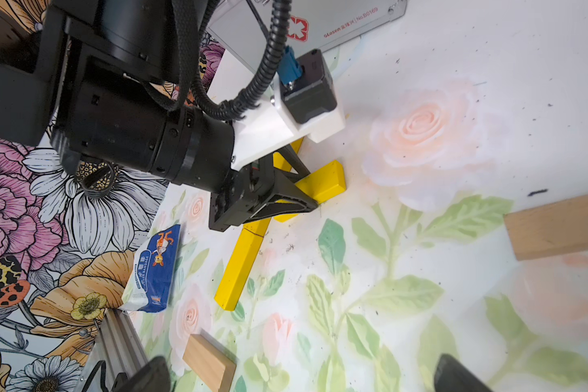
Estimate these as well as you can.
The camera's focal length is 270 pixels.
**Question:** From this photo, how wide is the pale wood block at column 207, row 360 (centimeters)?
**Answer:** about 3.8cm

**Question:** Work out how far the pale wood block at column 207, row 360 is from the camera's viewpoint. Report lengths in centimeters.
**Answer:** about 31.3cm

